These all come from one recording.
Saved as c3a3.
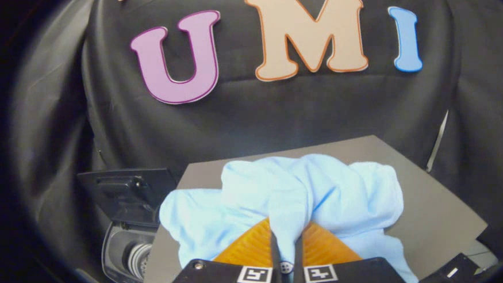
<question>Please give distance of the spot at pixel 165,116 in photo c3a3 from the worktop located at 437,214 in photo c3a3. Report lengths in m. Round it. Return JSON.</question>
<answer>{"value_m": 0.67}</answer>
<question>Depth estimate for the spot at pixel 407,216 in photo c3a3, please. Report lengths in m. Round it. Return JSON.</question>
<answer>{"value_m": 0.13}</answer>
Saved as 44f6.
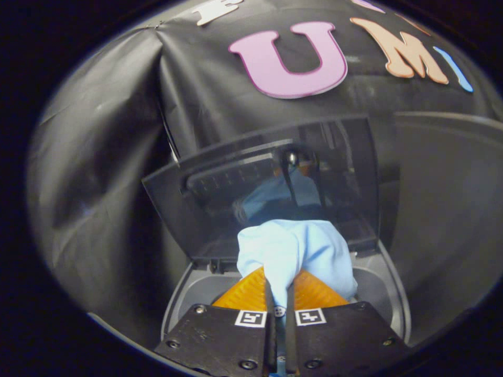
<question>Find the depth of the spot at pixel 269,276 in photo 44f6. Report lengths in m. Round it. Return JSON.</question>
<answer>{"value_m": 0.11}</answer>
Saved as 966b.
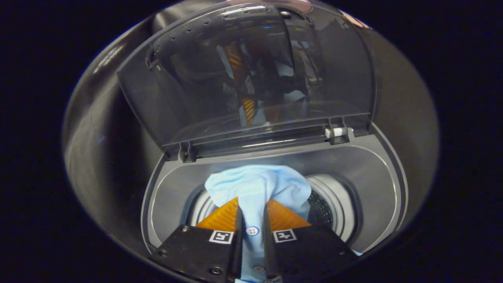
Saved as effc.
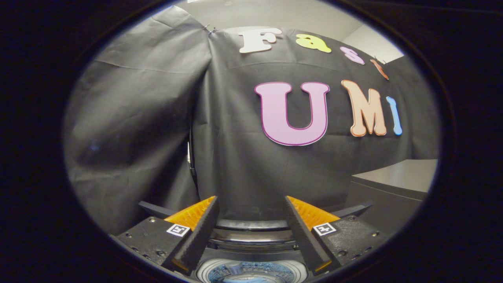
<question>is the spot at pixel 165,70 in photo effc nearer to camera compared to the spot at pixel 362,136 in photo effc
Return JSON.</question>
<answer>{"value": true}</answer>
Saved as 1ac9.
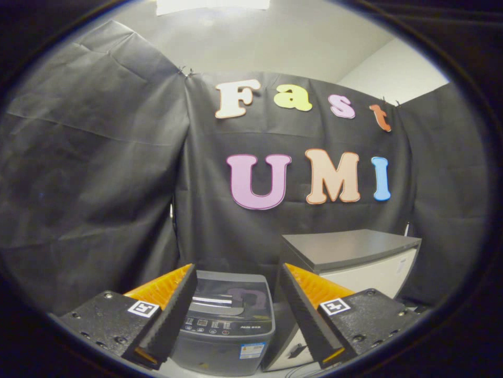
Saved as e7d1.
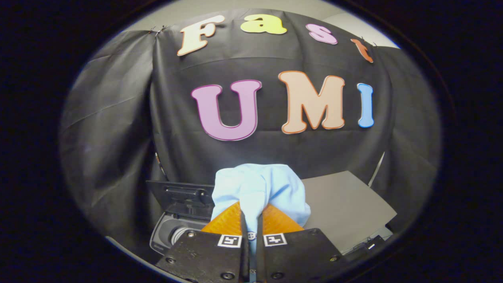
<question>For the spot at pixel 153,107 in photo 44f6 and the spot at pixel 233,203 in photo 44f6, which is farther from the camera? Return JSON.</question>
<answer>{"value": "spot at pixel 153,107 in photo 44f6"}</answer>
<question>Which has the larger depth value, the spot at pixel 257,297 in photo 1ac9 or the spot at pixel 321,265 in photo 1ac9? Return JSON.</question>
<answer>{"value": "spot at pixel 257,297 in photo 1ac9"}</answer>
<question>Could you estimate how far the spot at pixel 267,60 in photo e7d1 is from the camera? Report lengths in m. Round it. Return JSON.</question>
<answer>{"value_m": 0.42}</answer>
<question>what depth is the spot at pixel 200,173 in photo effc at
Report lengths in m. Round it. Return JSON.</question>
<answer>{"value_m": 0.41}</answer>
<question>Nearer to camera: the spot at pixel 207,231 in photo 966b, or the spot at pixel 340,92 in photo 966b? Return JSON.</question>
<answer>{"value": "spot at pixel 207,231 in photo 966b"}</answer>
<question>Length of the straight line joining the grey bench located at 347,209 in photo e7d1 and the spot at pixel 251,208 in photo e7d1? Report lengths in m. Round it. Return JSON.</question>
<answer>{"value_m": 0.27}</answer>
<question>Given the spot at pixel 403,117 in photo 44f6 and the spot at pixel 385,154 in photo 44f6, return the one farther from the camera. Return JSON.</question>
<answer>{"value": "spot at pixel 385,154 in photo 44f6"}</answer>
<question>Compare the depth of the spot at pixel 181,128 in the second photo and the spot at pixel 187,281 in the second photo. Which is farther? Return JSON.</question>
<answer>{"value": "spot at pixel 181,128 in the second photo"}</answer>
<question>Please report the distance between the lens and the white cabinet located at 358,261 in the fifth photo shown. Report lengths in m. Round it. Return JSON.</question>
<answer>{"value_m": 0.26}</answer>
